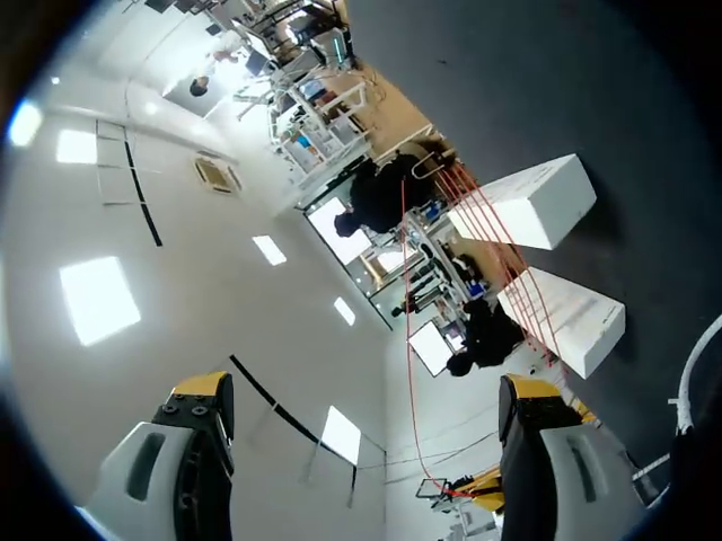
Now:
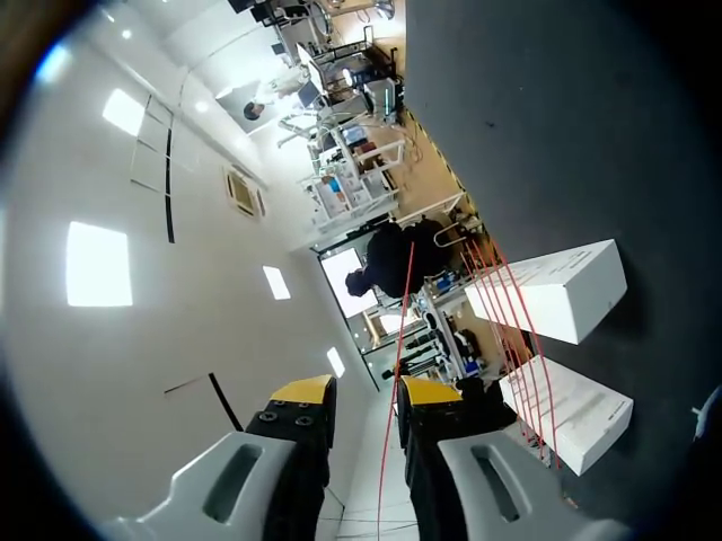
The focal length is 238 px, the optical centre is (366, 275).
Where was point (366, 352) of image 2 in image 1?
[371, 294]
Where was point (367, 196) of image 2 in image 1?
[338, 144]
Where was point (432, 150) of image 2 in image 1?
[394, 89]
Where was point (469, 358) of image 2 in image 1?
[472, 282]
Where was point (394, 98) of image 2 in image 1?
[344, 46]
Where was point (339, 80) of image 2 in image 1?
[284, 42]
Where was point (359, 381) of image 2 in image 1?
[370, 324]
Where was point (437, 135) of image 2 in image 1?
[393, 78]
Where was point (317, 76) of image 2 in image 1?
[260, 43]
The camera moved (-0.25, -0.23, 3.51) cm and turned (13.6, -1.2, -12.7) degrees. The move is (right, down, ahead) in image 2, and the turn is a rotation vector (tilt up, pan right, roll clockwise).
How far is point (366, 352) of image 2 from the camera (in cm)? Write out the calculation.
In image 1: (371, 294)
Lens distortion: small
Without the rotation = (371, 294) rotated by (-13.6, 1.2, 12.7) degrees = (365, 354)
Shift in y = 354 - 352 = 2 px, too small to triangulate
Depth by eye ~ 616.1 cm
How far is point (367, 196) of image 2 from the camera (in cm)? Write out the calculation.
In image 1: (338, 144)
Lens distortion: too large to triangulate
Depth by eye ~ 445.4 cm
